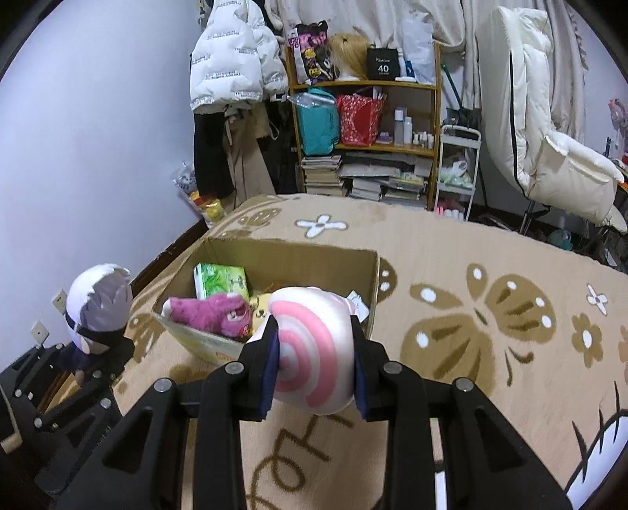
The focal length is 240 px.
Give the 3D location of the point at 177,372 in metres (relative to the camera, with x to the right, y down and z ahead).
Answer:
(-0.194, 0.161, 0.281)

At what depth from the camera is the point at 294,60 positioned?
2.707 feet

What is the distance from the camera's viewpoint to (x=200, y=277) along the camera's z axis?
290 millimetres

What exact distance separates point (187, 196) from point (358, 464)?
4.237 ft

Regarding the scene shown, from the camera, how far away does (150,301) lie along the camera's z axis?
0.40 metres

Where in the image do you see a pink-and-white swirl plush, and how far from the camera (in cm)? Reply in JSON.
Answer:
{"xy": [314, 345], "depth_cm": 9.6}

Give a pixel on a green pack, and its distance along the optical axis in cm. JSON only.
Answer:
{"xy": [221, 280], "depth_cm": 30.8}

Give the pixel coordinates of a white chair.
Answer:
(549,137)

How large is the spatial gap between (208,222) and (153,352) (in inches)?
42.24

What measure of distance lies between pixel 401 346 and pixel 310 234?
284 mm

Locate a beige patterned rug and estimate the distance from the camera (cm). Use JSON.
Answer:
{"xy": [491, 314], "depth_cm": 30.0}

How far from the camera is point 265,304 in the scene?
11.95 inches

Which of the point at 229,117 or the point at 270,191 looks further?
the point at 270,191

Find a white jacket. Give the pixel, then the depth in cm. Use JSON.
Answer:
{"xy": [231, 67], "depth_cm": 65.8}

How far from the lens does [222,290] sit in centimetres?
30.2

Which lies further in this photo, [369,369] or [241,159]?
[241,159]

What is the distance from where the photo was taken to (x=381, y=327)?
1.042 feet

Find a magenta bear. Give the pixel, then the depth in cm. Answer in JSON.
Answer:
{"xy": [219, 318], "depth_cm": 25.7}

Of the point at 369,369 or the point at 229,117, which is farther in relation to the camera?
the point at 229,117

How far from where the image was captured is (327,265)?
30.7 centimetres

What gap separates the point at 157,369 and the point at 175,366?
3.3 centimetres

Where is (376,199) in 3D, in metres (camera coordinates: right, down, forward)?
(0.328, -0.313, 1.193)

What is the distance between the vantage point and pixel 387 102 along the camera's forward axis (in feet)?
3.30
